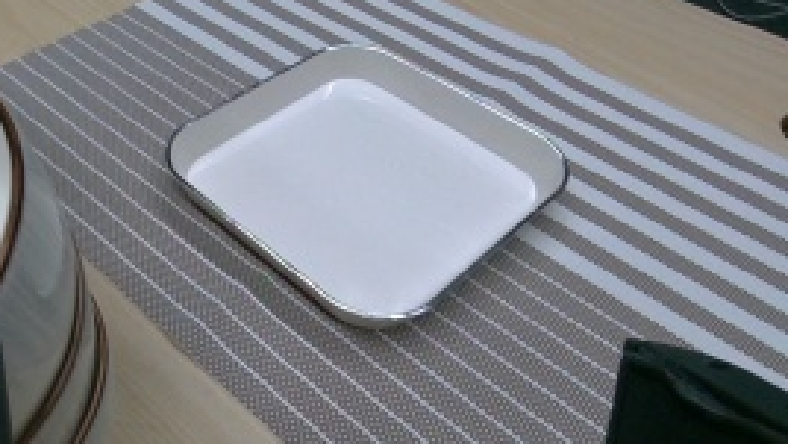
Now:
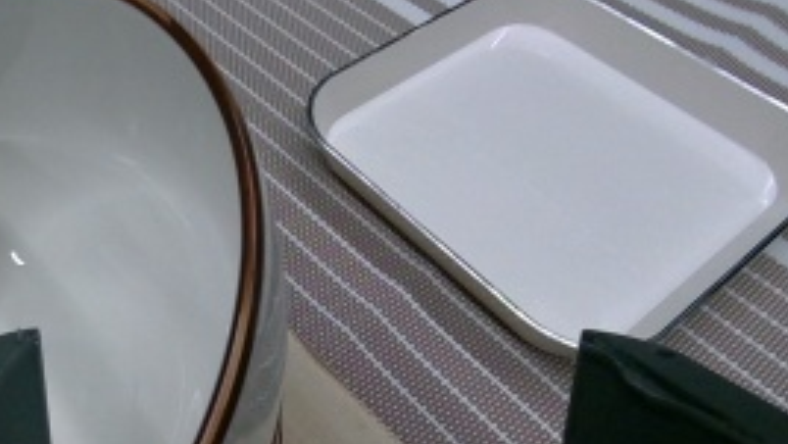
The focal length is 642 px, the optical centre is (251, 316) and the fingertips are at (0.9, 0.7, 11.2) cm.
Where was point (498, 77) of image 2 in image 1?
[330, 121]
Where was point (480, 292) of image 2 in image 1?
[304, 286]
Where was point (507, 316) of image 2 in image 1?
[321, 300]
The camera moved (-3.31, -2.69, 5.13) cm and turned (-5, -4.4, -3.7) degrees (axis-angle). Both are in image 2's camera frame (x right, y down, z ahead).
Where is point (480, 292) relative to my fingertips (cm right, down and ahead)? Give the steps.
Match in image 1: (304, 286)
Lens distortion: small
Corrected for the turn = (304, 286) rotated by (5, 4.4, 3.7) degrees = (358, 234)
Shift in x = 358 - 480 = -122 px
Pixels from centre = 358 - 251 = 107 px
Depth = (focal length * move right - pixels from centre * move ahead) / shift = (642 * (-3.31) - 107 * 5.13) / (-122) = (-2125.02 - 548.91) / (-122) = -2673.93 / (-122) = 21.9 cm
Right of the camera = (x - centre x) * depth / focal length = (480 - 251) * 21.9 / 642 = 7.8 cm
Down from the camera = (y - centre y) * depth / focal length = (292 - 316) * 21.9 / 642 = -0.8 cm
Offset = (right, down, depth) - fingertips = (7.8, -0.8, 21.9) - (0.9, 0.7, 11.2) = (6.9, -1.5, 10.7) cm
Between the fingers? no
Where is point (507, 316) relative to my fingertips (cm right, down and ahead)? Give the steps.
Match in image 1: (321, 300)
Lens distortion: small
Corrected for the turn = (321, 300) rotated by (5, 4.4, 3.7) degrees = (375, 249)
Shift in x = 375 - 507 = -132 px
Pixels from centre = 375 - 251 = 124 px
Depth = (focal length * move right - pixels from centre * move ahead) / shift = (642 * (-3.31) - 124 * 5.13) / (-132) = (-2125.02 - 636.12) / (-132) = -2761.14 / (-132) = 20.9 cm
Right of the camera = (x - centre x) * depth / focal length = (507 - 251) * 20.9 / 642 = 8.3 cm
Down from the camera = (y - centre y) * depth / focal length = (316 - 316) * 20.9 / 642 = 0.0 cm
Offset = (right, down, depth) - fingertips = (8.3, 0.0, 20.9) - (0.9, 0.7, 11.2) = (7.4, -0.7, 9.7) cm
Between the fingers? no
